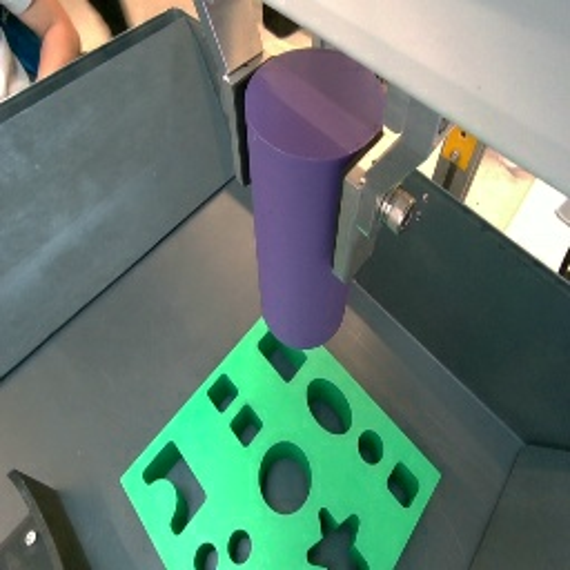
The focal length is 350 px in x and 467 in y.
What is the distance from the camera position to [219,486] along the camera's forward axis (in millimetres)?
343

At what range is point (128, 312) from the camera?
0.487 meters

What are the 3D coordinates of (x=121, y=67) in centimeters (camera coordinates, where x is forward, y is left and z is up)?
(49.7, 22.7, 23.5)

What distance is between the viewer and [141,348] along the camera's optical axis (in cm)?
46.3

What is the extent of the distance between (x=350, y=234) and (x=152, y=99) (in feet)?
1.629

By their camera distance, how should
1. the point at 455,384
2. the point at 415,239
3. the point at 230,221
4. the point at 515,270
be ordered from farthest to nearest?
the point at 230,221 → the point at 455,384 → the point at 415,239 → the point at 515,270

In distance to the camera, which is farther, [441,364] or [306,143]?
[441,364]

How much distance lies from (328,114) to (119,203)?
0.465 metres

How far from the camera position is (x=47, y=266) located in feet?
1.526

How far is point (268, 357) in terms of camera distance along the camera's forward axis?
1.476 feet

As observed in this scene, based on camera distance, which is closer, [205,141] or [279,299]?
[279,299]

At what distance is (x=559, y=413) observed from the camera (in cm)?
35.6

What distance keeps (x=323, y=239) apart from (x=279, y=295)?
3.6 centimetres

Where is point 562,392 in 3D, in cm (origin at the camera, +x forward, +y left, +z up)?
(34.6, -28.5, -8.2)

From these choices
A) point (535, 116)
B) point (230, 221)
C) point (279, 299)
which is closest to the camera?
point (535, 116)

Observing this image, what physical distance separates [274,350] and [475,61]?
40.2cm

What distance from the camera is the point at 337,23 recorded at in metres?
0.083

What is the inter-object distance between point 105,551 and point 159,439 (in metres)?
0.104

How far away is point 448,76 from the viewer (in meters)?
0.069

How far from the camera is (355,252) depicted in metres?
0.132

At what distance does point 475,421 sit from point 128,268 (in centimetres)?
49.5

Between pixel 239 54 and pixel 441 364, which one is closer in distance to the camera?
pixel 239 54

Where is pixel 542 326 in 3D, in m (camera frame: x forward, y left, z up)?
(0.333, -0.255, -0.030)
